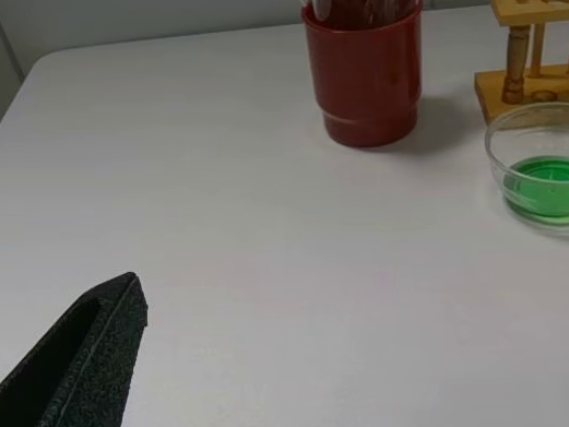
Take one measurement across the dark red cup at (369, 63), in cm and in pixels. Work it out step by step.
Real size ≈ 7.3 cm
Endpoints: (312, 73), (419, 56)
Apparent size = √((419 − 312)² + (73 − 56)²) = 108 px
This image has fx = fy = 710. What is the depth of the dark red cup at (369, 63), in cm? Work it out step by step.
Depth = focal length × real size ÷ apparent size = 710 × 7.3 ÷ 108 = 48.0 cm
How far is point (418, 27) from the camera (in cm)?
46.0
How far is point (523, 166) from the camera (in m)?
0.46
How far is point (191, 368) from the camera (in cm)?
37.3
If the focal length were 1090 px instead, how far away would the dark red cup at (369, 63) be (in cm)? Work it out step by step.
Depth = focal length × real size ÷ apparent size = 1090 × 7.3 ÷ 108 = 73.7 cm
